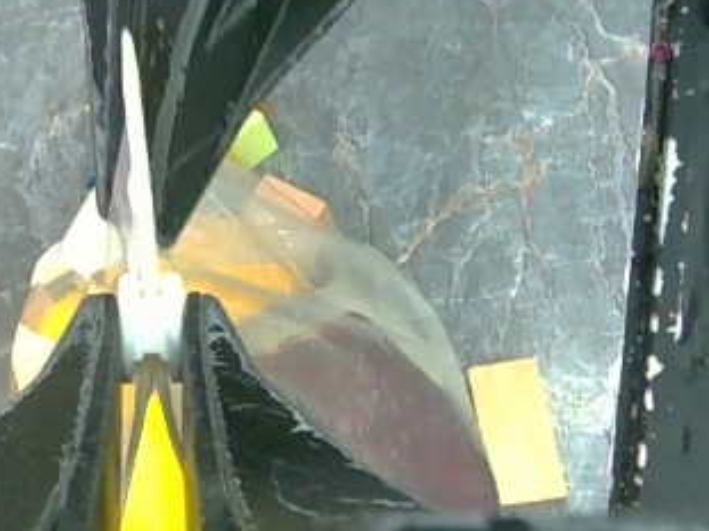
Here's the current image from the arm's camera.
Report the point-to-point distance between the white zipper at (142, 254) and the surface at (452, 301).
approximately 28.2 centimetres
What distance is the white zipper at (142, 254) from the camera at?
approximately 14.2 centimetres
In this picture, how far from the camera is the surface at (276, 131)?
approximately 45.1 centimetres
Estimate the camera's range to the surface at (110, 96).
approximately 14.6 centimetres
